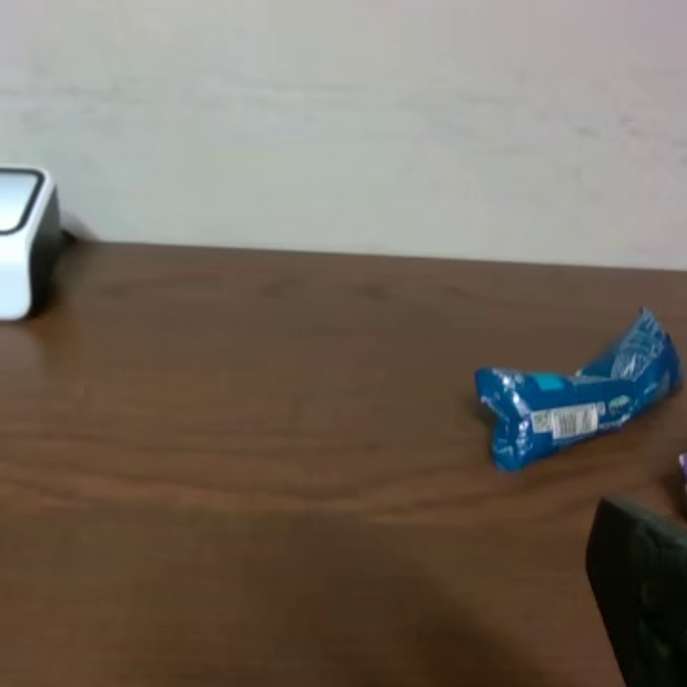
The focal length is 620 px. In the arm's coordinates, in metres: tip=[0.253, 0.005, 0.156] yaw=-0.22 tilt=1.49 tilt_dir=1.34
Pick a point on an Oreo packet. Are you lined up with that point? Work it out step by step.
Oreo packet: pixel (558, 409)
Where the gripper would land, going straight down: below the image
Gap right in the image ~ 0.177 m
Gap up in the image ~ 0.230 m
Image right, in the arm's axes = (cos(yaw), sin(yaw)) = (cos(-0.22), sin(-0.22)) = (0.976, -0.218)
Image up, in the arm's axes = (-sin(yaw), cos(yaw)) = (0.218, 0.976)
Move = gap right * image right + gap up * image up = 0.177 * (0.976, -0.218) + 0.230 * (0.218, 0.976) = (0.223, 0.186) m
New position = tip + move = (0.253, 0.005) + (0.223, 0.186) = (0.476, 0.191) m
Length of the move = sqrt(0.223**2 + 0.186**2) = 0.290 m
Lined up (within 0.02 m)? 0.290 >= 0.02, so no
